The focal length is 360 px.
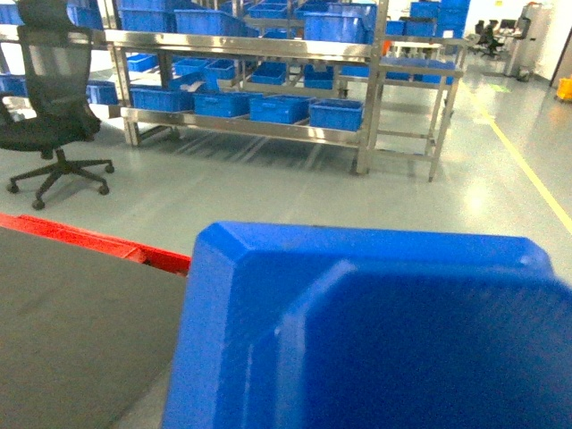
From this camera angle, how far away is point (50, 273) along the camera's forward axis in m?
0.434

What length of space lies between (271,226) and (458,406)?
5.3cm

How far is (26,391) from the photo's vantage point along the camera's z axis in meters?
0.304

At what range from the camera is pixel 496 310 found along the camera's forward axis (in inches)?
2.40

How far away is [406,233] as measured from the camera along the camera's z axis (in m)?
0.083

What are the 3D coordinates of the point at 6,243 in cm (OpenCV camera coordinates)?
(-38.7, 2.6, 48.2)

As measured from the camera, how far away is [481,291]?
0.200 feet

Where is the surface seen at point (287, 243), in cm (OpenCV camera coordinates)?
(-0.2, 0.4, 7.7)

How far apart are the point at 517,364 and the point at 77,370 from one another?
0.367 m

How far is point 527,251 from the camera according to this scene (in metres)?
0.074

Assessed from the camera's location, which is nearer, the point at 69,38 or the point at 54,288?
the point at 54,288

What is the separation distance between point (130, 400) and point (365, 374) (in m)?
0.318

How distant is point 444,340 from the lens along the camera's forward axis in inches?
2.37

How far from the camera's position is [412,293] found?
60mm

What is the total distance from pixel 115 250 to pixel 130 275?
0.070 meters

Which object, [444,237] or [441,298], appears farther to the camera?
[444,237]

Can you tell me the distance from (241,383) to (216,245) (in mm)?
31

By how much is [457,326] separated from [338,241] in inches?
1.11

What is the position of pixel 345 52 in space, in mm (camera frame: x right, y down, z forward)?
(318, -1084, 2264)

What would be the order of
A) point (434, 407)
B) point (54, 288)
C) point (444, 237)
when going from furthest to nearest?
point (54, 288) → point (444, 237) → point (434, 407)

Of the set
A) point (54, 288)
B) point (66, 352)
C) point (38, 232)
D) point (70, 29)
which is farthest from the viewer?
point (70, 29)

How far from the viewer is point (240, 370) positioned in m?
0.063

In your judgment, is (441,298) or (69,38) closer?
(441,298)
